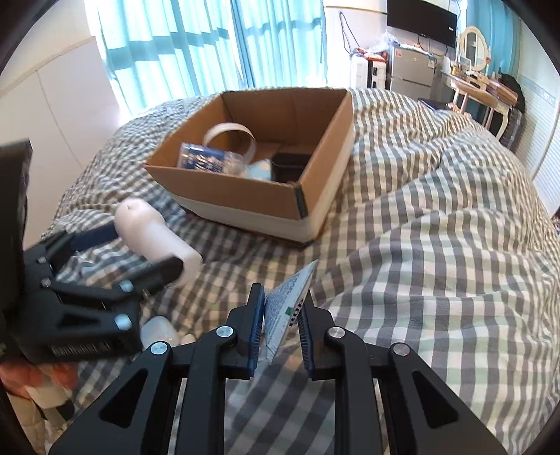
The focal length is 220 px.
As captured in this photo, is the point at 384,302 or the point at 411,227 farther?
the point at 411,227

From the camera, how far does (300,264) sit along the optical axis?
22.6cm

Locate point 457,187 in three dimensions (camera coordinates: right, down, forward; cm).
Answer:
(21.9, -5.8, 19.5)

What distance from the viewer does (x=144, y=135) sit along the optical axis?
410 millimetres

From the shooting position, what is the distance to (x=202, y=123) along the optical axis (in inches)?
11.48

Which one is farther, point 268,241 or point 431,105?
point 431,105

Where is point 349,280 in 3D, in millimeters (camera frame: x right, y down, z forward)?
(60, 39, 177)

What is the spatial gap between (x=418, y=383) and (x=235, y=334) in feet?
0.226

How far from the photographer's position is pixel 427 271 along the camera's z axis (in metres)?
0.130

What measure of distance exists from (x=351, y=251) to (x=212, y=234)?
17.7 cm

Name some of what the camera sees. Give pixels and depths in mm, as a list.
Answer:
- printed tube (288, 307): 81 mm
- checked bedding (436, 252): 137 mm

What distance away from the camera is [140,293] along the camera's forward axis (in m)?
0.101

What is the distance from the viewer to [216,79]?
56.21 inches

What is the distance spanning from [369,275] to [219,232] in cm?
19.3

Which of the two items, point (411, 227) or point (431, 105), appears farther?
point (431, 105)

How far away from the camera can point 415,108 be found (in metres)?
0.394

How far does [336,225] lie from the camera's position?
23.5cm

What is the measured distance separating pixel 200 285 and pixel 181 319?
0.152 ft
